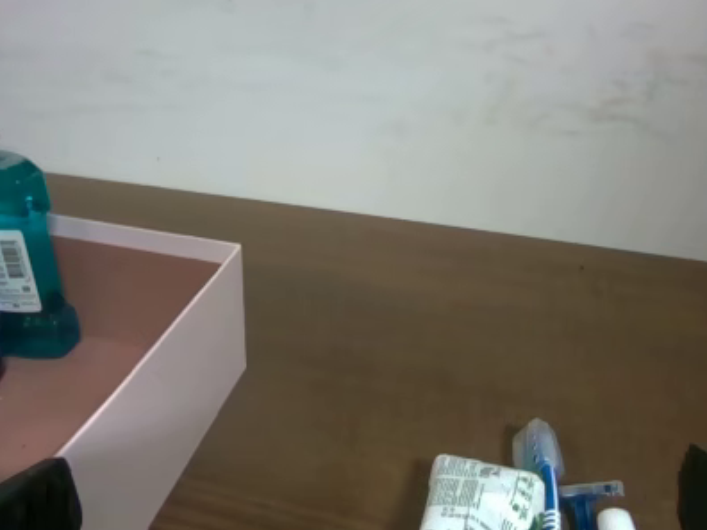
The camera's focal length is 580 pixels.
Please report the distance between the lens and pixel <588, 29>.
52.0 cm
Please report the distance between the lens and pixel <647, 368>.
42.2 cm
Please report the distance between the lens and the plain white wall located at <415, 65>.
55.9 cm
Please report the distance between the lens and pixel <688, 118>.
53.6 cm
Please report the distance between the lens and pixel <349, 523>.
28.6 cm
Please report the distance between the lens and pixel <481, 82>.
55.6 cm
